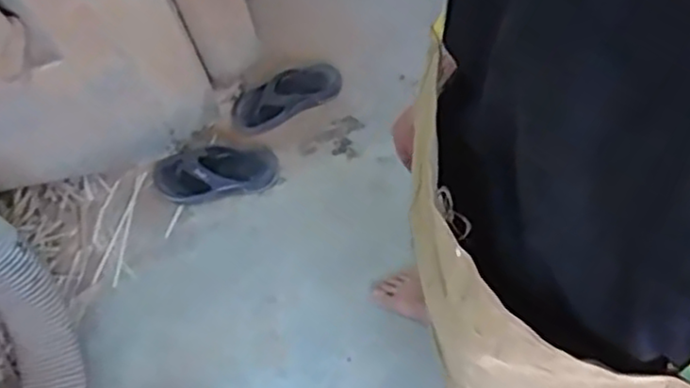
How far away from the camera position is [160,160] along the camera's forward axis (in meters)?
1.706

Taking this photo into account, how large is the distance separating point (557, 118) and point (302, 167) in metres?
1.456

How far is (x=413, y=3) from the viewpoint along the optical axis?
72.93 inches

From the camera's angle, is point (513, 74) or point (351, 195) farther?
point (351, 195)

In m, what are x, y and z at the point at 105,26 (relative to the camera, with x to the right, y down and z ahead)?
(-0.435, -0.305, 1.289)

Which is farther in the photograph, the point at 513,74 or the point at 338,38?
the point at 338,38

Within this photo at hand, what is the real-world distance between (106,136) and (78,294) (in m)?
0.360

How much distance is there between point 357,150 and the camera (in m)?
1.705

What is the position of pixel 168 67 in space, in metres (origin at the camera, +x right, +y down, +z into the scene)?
(-0.381, -0.275, 1.523)

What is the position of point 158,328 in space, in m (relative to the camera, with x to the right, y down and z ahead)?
(-0.401, 0.291, 1.520)

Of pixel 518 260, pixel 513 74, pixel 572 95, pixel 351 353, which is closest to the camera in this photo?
pixel 572 95

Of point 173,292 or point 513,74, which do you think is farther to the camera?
point 173,292

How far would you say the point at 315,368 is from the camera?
145.2 centimetres

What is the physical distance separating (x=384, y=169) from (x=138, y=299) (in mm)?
634

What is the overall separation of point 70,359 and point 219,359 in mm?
290

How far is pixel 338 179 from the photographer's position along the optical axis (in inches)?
65.90

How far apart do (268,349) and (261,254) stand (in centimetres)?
21.9

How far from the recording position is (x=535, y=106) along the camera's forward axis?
253mm

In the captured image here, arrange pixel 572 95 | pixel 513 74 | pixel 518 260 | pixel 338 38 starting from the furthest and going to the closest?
pixel 338 38 → pixel 518 260 → pixel 513 74 → pixel 572 95

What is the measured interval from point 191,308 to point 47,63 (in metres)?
0.580

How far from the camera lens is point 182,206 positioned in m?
1.664

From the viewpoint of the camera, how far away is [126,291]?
1.561 metres

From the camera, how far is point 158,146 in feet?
5.466
